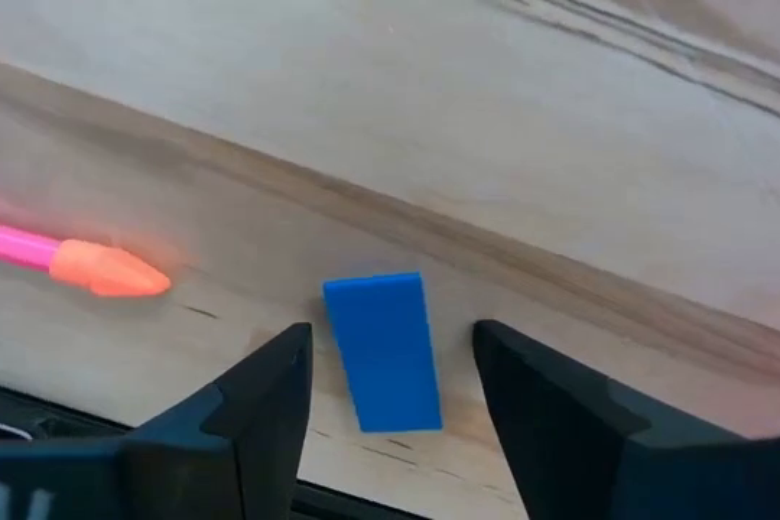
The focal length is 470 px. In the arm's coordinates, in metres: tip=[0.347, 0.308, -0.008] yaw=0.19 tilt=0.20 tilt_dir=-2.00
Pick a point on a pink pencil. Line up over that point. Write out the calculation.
Pink pencil: pixel (25, 256)
Going straight down, the gripper lands at: (404, 341)
Gap right in the picture ≈ -0.076 m
Gap up in the picture ≈ 0.026 m
Picture right, in the arm's axes = (cos(yaw), sin(yaw)) = (cos(0.19), sin(0.19)) = (0.982, 0.189)
Picture up, in the arm's axes = (-sin(yaw), cos(yaw)) = (-0.189, 0.982)
Move = gap right × picture right + gap up × picture up = -0.076 × (0.982, 0.189) + 0.026 × (-0.189, 0.982) = (-0.080, 0.011) m
Target = tip + move = (0.347, 0.308) + (-0.080, 0.011) = (0.267, 0.319) m
Distance to move = √((-0.080)² + 0.011²) = 0.081 m
Lined up before moving (within 0.02 m)? 0.081 ≥ 0.02, so no
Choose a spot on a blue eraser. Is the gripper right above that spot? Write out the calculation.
Blue eraser: pixel (382, 351)
Going straight down, the gripper lands at: (404, 341)
Gap right in the picture ≈ -0.004 m
Gap up in the picture ≈ 0.005 m (measured parallel to the ground, though from here the point appears below the landing spot)
Picture right, in the arm's axes = (cos(yaw), sin(yaw)) = (cos(0.19), sin(0.19)) = (0.982, 0.189)
Picture up, in the arm's axes = (-sin(yaw), cos(yaw)) = (-0.189, 0.982)
Move = gap right × picture right + gap up × picture up = -0.004 × (0.982, 0.189) + 0.005 × (-0.189, 0.982) = (-0.005, 0.004) m
Target = tip + move = (0.347, 0.308) + (-0.005, 0.004) = (0.342, 0.312) m
Distance to move = √((-0.005)² + 0.004²) = 0.006 m
Lined up (within 0.02 m)? 0.006 < 0.02, so yes
